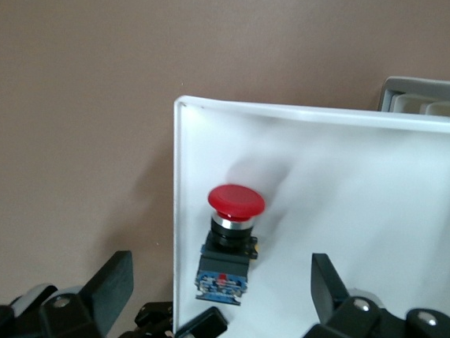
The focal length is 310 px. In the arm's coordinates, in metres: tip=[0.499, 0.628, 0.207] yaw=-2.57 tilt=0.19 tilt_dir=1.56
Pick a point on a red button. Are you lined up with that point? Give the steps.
Red button: pixel (236, 203)
Going straight down, the gripper lands at: (235, 218)
Gap right in the image ≈ 0.002 m
Gap up in the image ≈ 0.010 m
Image right, in the arm's axes = (cos(yaw), sin(yaw)) = (cos(-2.57), sin(-2.57)) = (-0.841, -0.541)
Image up, in the arm's axes = (-sin(yaw), cos(yaw)) = (0.541, -0.841)
Move = gap right × image right + gap up × image up = 0.002 × (-0.841, -0.541) + 0.010 × (0.541, -0.841) = (0.004, -0.009) m
New position = tip + move = (0.499, 0.628) + (0.004, -0.009) = (0.503, 0.619) m
Length of the move = √(0.004² + (-0.009)²) = 0.010 m
Lined up (within 0.02 m)? 0.010 < 0.02, so yes
